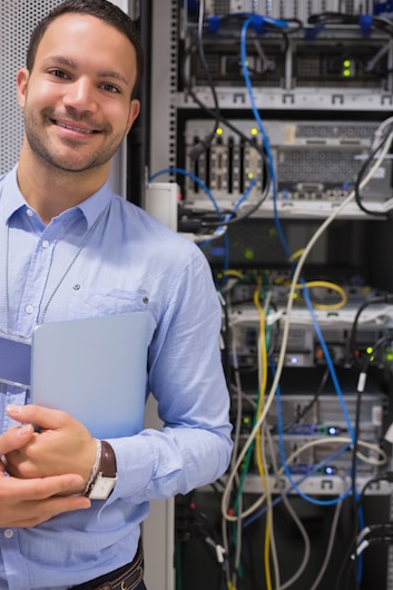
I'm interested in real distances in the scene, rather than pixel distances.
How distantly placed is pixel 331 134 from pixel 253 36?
15.1 inches

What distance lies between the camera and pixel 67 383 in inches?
37.3

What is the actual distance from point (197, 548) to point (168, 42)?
1.71m

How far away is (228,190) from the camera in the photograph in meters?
1.83

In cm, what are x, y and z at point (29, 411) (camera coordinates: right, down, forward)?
(-25, 17, 87)

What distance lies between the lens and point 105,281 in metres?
1.05

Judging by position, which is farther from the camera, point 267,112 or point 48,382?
point 267,112

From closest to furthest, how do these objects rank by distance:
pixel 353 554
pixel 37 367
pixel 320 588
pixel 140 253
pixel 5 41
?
pixel 37 367 < pixel 140 253 < pixel 5 41 < pixel 353 554 < pixel 320 588

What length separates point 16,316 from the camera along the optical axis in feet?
3.35

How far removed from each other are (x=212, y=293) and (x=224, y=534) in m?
1.05

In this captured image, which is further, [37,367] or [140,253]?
[140,253]

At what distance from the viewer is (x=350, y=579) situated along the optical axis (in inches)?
80.7

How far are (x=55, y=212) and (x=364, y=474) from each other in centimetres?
131

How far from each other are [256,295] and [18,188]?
0.94m

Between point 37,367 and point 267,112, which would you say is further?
point 267,112

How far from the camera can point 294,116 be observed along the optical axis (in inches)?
82.8

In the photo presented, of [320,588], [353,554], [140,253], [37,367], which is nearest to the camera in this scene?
[37,367]

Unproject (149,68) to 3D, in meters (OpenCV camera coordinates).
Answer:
(-0.14, -0.67, 1.70)

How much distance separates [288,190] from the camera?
6.04ft

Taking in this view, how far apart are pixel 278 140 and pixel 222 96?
0.73 ft

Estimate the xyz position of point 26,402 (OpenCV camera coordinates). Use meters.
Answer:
(-0.29, 0.18, 0.99)

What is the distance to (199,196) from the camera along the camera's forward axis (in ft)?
5.97

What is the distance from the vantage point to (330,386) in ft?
6.54
